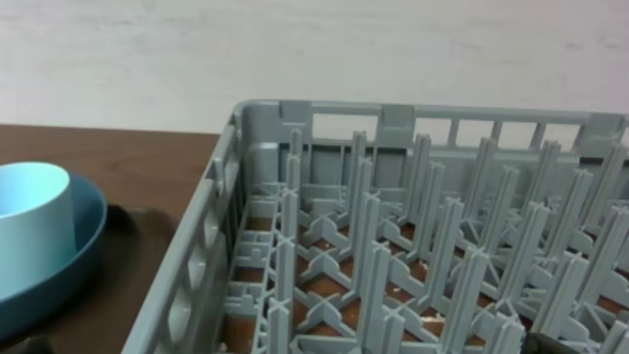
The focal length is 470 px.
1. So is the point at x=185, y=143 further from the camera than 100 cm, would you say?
No.
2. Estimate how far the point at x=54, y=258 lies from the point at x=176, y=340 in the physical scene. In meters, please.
I'd say 0.138 m.
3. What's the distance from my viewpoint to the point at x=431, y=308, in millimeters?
Approximately 345 mm.
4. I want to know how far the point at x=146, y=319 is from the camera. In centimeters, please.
Approximately 19.0 cm.
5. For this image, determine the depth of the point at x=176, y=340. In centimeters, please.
That's 22.2 cm.
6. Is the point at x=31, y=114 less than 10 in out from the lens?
No.
